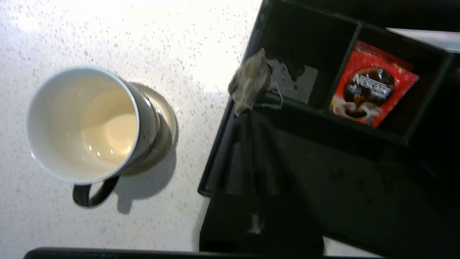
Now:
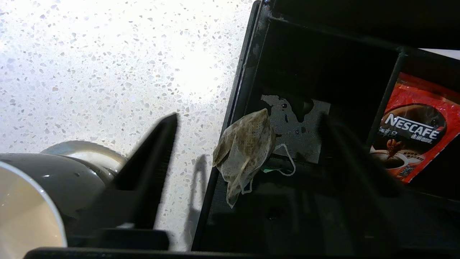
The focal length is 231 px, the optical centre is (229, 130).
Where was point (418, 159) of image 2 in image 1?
[377, 111]
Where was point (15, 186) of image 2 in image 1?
[95, 102]
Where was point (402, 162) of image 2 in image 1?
[365, 113]
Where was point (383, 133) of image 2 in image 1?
[351, 89]
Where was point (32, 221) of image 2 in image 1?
[99, 132]
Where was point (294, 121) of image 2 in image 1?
[289, 80]
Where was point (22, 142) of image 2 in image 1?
hidden
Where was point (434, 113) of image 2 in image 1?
[387, 74]
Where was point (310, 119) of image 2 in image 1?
[301, 80]
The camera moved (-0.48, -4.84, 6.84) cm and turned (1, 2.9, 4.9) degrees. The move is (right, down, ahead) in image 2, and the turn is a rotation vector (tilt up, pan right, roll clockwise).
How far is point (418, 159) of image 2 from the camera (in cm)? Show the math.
Same point in image 1: (377, 111)
Lens distortion: small
Corrected for the turn = (377, 111) rotated by (-1, -2.9, -4.9) degrees = (359, 104)
Parallax in x = 359 - 418 = -59 px
Pixels from centre = 359 - 229 = 130 px
Depth = (focal length · move right - pixels from centre · move ahead) / parallax = (231 · (-0.48) - 130 · 6.84) / (-59) = (-110.88 - 889.2) / (-59) = -1000.08 / (-59) = 17.0 cm
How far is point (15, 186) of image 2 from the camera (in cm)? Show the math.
Same point in image 1: (95, 102)
Lens distortion: small
Corrected for the turn = (95, 102) rotated by (-1, -2.9, -4.9) degrees = (77, 118)
Parallax in y = 118 - 186 = -68 px
Pixels from centre = 118 - 130 = -12 px
Depth = (focal length · move down - pixels from centre · move ahead) / parallax = (231 · (-4.84) - (-12) · 6.84) / (-68) = (-1118.04 - (-82.08)) / (-68) = -1035.96 / (-68) = 15.2 cm
